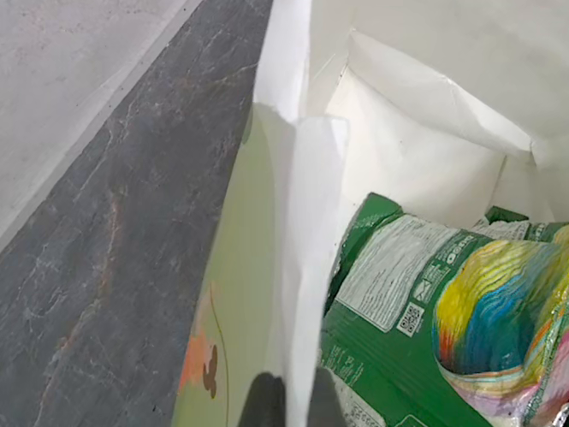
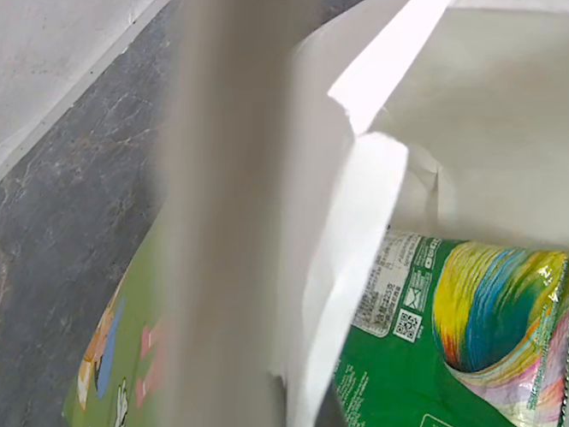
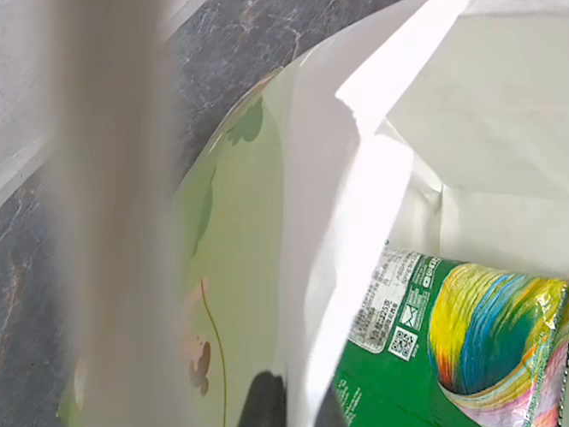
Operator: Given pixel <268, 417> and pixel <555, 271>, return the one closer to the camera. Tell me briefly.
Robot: Going with pixel <268, 417>.
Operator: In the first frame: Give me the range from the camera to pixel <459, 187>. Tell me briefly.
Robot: Pixel <459, 187> sits about 28.5 cm away.
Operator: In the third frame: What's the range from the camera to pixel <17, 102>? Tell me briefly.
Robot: About 47.6 cm from the camera.
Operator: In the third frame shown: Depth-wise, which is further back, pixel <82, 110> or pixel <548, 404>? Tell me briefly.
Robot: That's pixel <82, 110>.
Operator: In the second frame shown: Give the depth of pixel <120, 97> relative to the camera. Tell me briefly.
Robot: Somewhere near 48.8 cm.
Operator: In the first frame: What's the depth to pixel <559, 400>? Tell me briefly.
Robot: Roughly 19.9 cm from the viewpoint.
